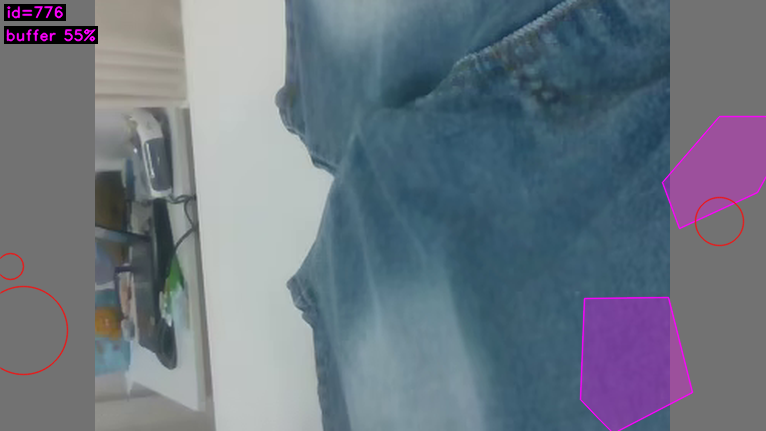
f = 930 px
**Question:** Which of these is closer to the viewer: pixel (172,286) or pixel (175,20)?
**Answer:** pixel (175,20)

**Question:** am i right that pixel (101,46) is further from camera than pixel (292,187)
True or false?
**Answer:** True

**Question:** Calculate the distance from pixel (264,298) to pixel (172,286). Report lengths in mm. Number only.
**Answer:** 1174

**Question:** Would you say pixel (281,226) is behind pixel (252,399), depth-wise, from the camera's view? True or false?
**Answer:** False

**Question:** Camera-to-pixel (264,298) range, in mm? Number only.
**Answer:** 711

